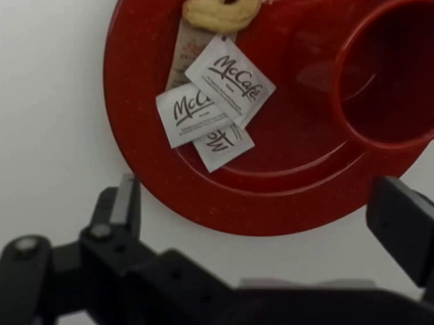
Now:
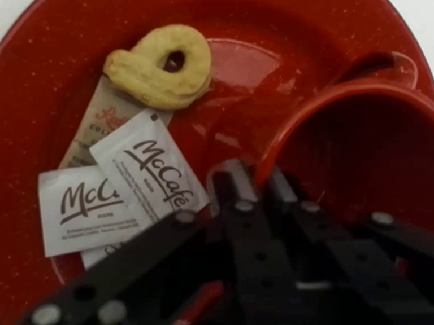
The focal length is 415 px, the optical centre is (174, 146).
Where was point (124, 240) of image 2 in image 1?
[219, 127]
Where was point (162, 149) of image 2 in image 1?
[234, 60]
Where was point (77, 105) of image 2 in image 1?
[169, 43]
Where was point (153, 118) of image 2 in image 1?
[223, 39]
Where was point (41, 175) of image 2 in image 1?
[157, 97]
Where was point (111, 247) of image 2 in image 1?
[212, 134]
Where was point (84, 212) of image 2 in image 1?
[190, 115]
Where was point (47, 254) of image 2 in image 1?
[172, 146]
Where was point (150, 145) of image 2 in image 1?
[225, 59]
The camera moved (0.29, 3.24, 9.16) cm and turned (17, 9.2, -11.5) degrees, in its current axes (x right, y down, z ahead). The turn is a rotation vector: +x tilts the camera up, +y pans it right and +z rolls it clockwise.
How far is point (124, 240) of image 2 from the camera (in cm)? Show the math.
In image 1: (219, 127)
Lens distortion: small
With the camera's turn undone = (219, 127) rotated by (-17, -9.2, 11.5) degrees = (143, 255)
Parallax in x = 143 - 124 = 19 px
Pixels from centre = 143 - 174 = -31 px
Depth = (focal length · move right - pixels from centre · move ahead) / parallax = (415 · 0.29 - (-31) · 9.16) / 19 = (120.35 - (-283.96)) / 19 = 404.31 / 19 = 21.3 cm
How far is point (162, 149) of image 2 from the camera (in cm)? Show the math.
In image 1: (234, 60)
Lens distortion: small
With the camera's turn undone = (234, 60) rotated by (-17, -9.2, 11.5) degrees = (170, 191)
Parallax in y = 191 - 149 = 42 px
Pixels from centre = 191 - 146 = 45 px
Depth = (focal length · move down - pixels from centre · move ahead) / parallax = (415 · 3.24 - 45 · 9.16) / 42 = (1344.6 - 412.2) / 42 = 932.4 / 42 = 22.2 cm
